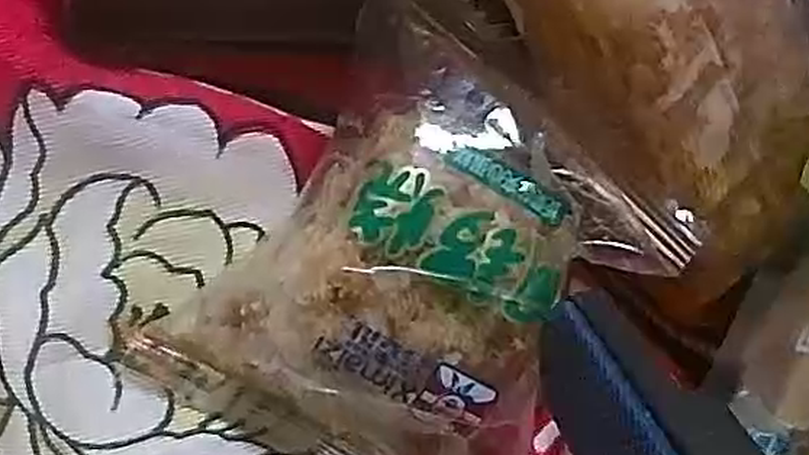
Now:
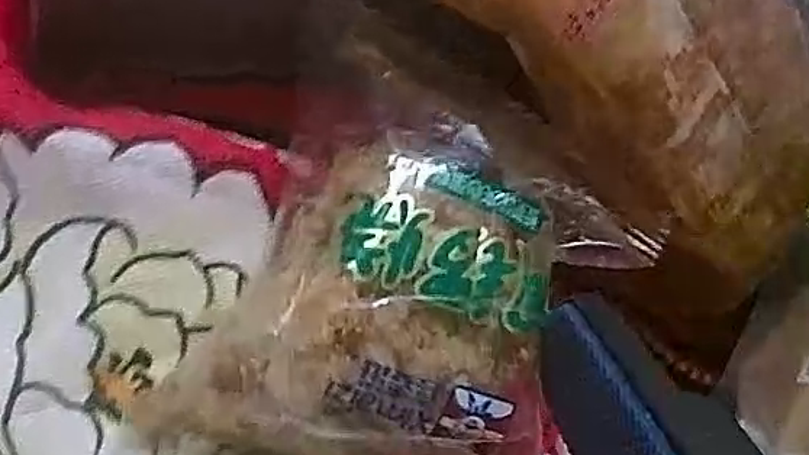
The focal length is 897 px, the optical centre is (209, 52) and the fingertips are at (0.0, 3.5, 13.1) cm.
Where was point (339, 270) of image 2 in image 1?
[347, 232]
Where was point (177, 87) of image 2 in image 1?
[205, 52]
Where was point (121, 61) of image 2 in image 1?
[154, 31]
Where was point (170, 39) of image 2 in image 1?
[199, 7]
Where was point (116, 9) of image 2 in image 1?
out of view
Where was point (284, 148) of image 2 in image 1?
[307, 116]
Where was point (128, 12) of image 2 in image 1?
out of view
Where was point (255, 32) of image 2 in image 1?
[282, 2]
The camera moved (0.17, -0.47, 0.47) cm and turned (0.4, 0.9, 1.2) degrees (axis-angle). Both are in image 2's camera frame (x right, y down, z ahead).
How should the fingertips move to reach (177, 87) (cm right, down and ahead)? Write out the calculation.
Same point in image 1: (205, 52)
Lens distortion: small
Without the rotation = (205, 52) rotated by (-0.4, -0.9, -1.2) degrees = (191, 58)
Shift in y = 58 - 87 = -29 px
Pixels from centre = 58 - 52 = 6 px
Depth = (focal length * move down - pixels from centre * move ahead) / shift = (897 * (-0.47) - 6 * 0.47) / (-29) = (-421.59 - 2.82) / (-29) = -424.41 / (-29) = 14.6 cm
Right of the camera = (x - centre x) * depth / focal length = (177 - 209) * 14.6 / 897 = -0.5 cm
Down from the camera = (y - centre y) * depth / focal length = (87 - 52) * 14.6 / 897 = 0.6 cm
Offset = (right, down, depth) - fingertips = (-0.5, 0.6, 14.6) - (0.0, 3.5, 13.1) = (-0.5, -2.9, 1.5) cm
If I closed now, would that point be between the fingertips? no
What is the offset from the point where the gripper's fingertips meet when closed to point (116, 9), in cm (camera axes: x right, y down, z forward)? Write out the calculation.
Same point in image 1: out of view, so can't triangulate
Depth ~ 13.7 cm
Right of the camera = (x - centre x) * depth / focal length = (116 - 209) * 13.7 / 897 = -1.4 cm
Down from the camera = (y - centre y) * depth / focal length = (9 - 52) * 13.7 / 897 = -0.7 cm
Offset = (right, down, depth) - fingertips = (-1.4, -0.7, 13.7) - (0.0, 3.5, 13.1) = (-1.4, -4.2, 0.6) cm
If I closed now, would that point be between the fingertips? no
